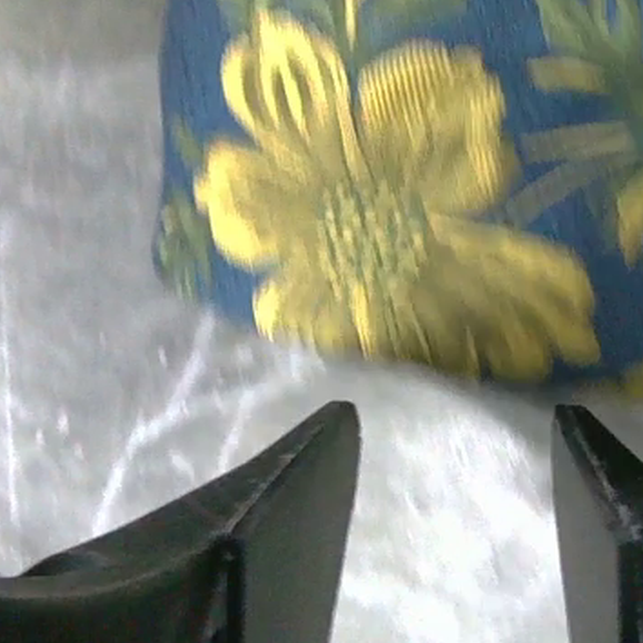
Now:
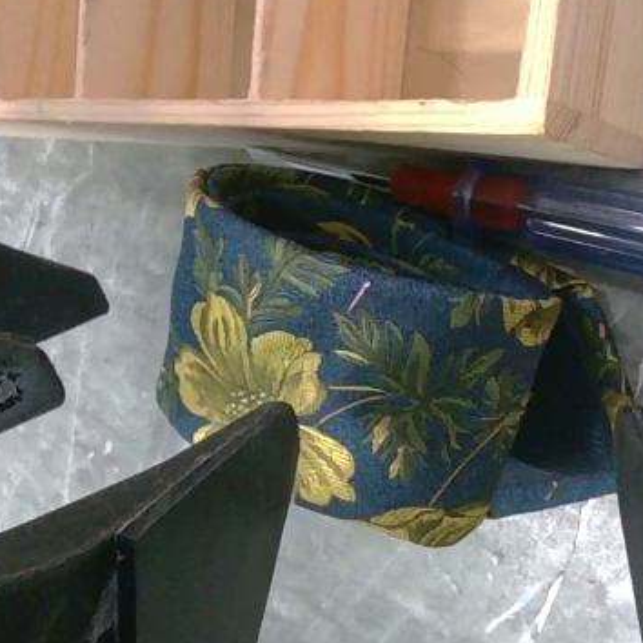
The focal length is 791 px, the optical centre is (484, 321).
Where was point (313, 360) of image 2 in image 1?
[486, 97]
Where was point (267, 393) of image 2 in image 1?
[395, 181]
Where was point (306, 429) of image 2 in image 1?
[482, 236]
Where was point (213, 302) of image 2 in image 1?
[265, 29]
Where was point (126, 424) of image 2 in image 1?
[82, 382]
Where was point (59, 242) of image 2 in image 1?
out of view
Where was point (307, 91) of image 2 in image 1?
out of view
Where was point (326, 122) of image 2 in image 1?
out of view
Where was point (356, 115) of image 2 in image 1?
out of view
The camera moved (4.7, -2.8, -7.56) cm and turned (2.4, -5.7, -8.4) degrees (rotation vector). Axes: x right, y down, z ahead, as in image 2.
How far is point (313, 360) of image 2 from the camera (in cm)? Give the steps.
In image 1: (486, 97)
Lens distortion: small
With the camera's turn undone = (486, 97) rotated by (-2.4, 5.7, 8.4) degrees = (595, 139)
Disparity in x = 595 − 313 = 282 px
Pixels from centre = 595 − 484 = 111 px
Depth = (focal length × move right − pixels from centre × move ahead) ÷ disparity = (791 × 4.7 − 111 × (-7.56)) ÷ 282 = (3717.7 − (-839.16)) ÷ 282 = 4556.86 ÷ 282 = 16.2 cm
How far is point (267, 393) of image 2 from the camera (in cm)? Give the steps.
In image 1: (395, 181)
Lens distortion: small
With the camera's turn undone = (395, 181) rotated by (-2.4, 5.7, 8.4) degrees = (493, 210)
Disparity in x = 493 − 267 = 226 px
Pixels from centre = 493 − 484 = 9 px
Depth = (focal length × move right − pixels from centre × move ahead) ÷ disparity = (791 × 4.7 − 9 × (-7.56)) ÷ 226 = (3717.7 − (-68.04)) ÷ 226 = 3785.74 ÷ 226 = 16.8 cm
